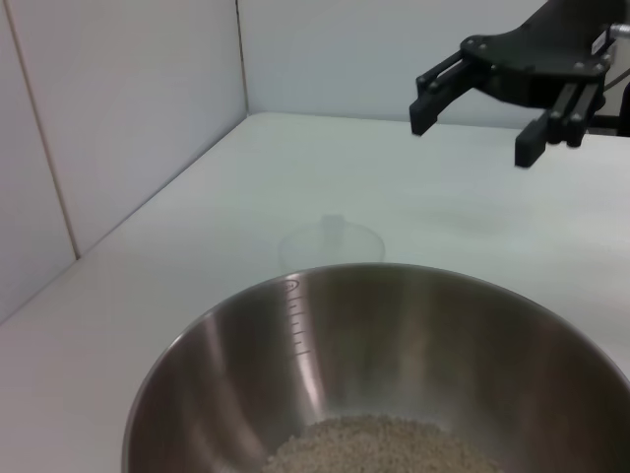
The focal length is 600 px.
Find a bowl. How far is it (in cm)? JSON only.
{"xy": [325, 364], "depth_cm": 36.5}
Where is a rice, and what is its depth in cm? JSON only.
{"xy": [385, 448], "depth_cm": 34.8}
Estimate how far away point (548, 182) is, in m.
0.624
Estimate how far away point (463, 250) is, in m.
0.524
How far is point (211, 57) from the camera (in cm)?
73.3
